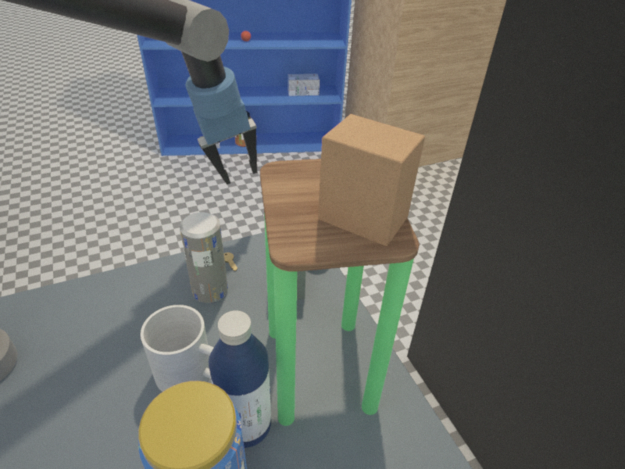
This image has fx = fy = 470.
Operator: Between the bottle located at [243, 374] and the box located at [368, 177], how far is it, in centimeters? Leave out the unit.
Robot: 22.4
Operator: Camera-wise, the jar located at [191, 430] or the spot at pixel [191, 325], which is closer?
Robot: jar located at [191, 430]
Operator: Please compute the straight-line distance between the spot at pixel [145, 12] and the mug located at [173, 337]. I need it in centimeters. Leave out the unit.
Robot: 38.6
